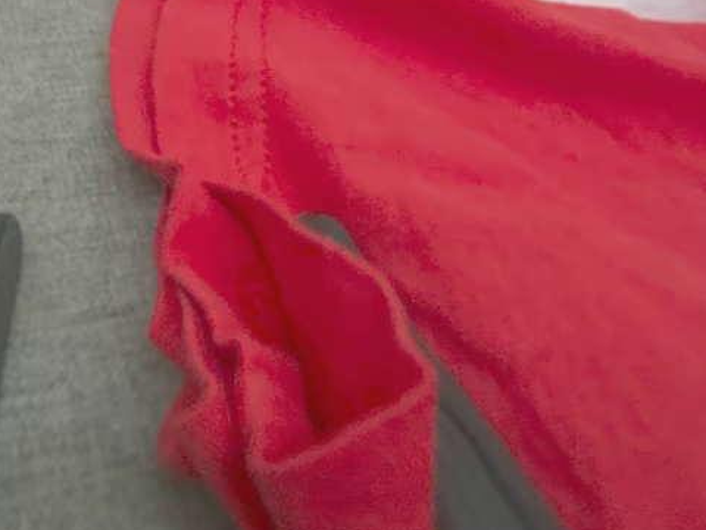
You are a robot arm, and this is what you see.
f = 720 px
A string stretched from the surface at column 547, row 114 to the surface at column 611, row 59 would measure fifteen millimetres.
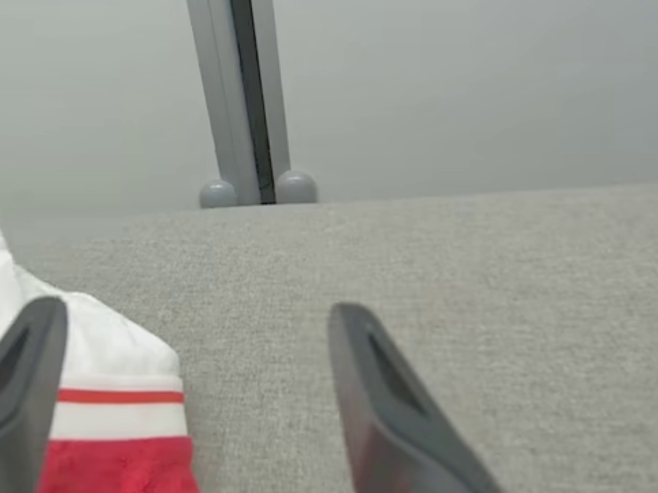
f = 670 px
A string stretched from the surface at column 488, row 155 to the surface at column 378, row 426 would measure five hundred eighty millimetres.
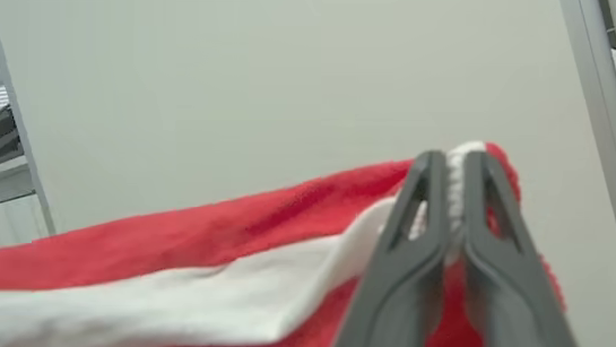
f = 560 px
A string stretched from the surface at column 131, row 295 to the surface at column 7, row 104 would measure one thousand two hundred sixteen millimetres.
